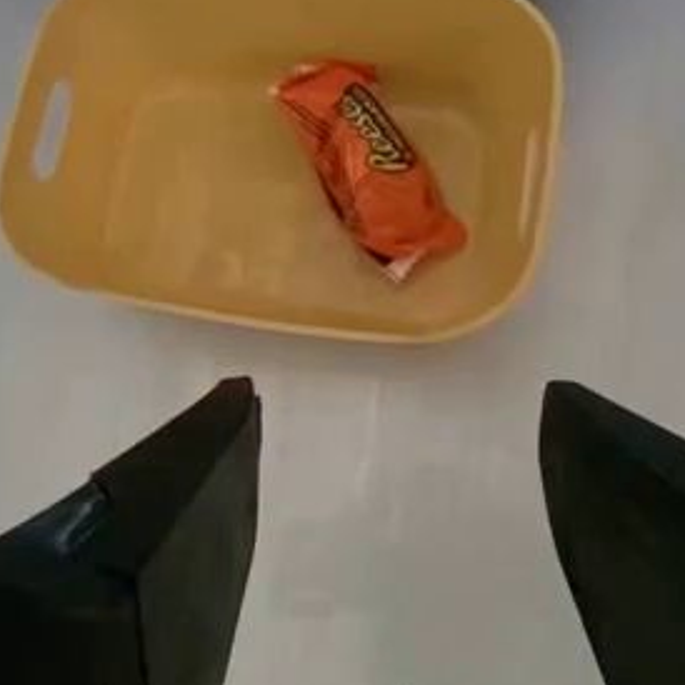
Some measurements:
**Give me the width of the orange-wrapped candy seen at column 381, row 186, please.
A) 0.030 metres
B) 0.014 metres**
A)

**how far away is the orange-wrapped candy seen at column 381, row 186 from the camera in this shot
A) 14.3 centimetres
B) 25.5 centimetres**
B)

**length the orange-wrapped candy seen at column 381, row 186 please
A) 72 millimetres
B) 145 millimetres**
A)

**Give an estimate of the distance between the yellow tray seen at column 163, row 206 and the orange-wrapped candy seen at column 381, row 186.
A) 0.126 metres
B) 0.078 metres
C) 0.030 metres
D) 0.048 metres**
B)

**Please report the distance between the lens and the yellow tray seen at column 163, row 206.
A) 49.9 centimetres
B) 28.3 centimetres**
B)

